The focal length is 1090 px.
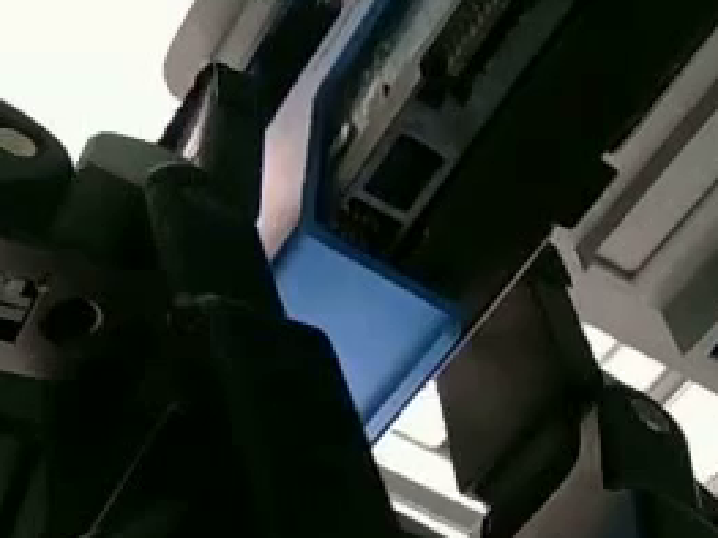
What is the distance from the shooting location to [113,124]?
0.282m

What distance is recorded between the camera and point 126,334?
10.4cm

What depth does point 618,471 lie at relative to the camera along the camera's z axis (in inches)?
4.28

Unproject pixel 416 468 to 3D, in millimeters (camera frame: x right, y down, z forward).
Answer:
(18, 63, 343)

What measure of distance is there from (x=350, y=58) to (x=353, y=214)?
26 mm

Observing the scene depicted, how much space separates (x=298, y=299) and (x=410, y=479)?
0.774 ft

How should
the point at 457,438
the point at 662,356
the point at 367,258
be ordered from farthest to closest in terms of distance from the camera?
the point at 662,356, the point at 457,438, the point at 367,258

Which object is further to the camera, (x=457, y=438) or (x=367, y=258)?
(x=457, y=438)

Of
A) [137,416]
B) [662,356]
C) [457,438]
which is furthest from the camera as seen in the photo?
[662,356]

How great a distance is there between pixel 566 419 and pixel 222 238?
4.4 cm

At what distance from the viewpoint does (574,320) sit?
0.451 ft

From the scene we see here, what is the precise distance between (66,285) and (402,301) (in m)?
0.039

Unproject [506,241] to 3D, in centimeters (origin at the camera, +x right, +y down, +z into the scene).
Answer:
(1.6, -0.3, 11.9)

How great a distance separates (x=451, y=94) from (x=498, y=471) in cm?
4.6

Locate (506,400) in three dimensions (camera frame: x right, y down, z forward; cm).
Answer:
(1.8, 1.6, 13.5)

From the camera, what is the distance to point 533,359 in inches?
5.25

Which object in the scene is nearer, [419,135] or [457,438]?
[419,135]

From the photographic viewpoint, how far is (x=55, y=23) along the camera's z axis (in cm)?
26.8

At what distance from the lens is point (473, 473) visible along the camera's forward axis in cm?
13.5

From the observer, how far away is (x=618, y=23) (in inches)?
4.23

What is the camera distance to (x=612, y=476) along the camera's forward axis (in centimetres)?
10.7

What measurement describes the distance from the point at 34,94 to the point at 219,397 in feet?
0.713

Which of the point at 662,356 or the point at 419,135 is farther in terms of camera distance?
the point at 662,356
